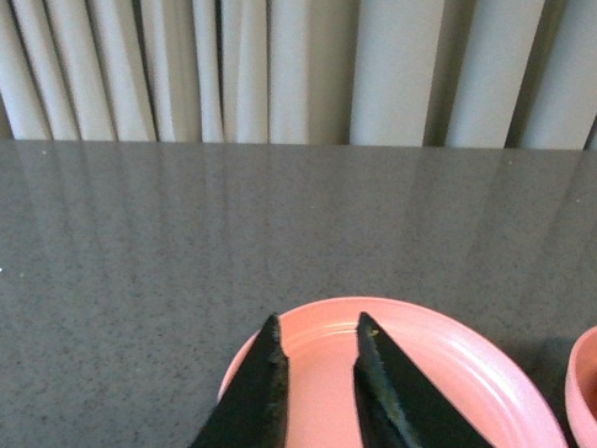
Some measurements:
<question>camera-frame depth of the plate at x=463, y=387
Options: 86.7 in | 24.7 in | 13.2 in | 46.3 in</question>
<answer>13.2 in</answer>
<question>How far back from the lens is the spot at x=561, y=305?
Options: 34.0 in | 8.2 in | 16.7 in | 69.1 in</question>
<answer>16.7 in</answer>
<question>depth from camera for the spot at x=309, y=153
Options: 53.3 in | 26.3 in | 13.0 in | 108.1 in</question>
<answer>26.3 in</answer>
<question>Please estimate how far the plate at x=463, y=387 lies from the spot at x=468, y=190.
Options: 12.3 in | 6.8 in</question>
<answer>12.3 in</answer>
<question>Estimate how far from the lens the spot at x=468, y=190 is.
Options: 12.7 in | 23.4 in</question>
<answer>23.4 in</answer>
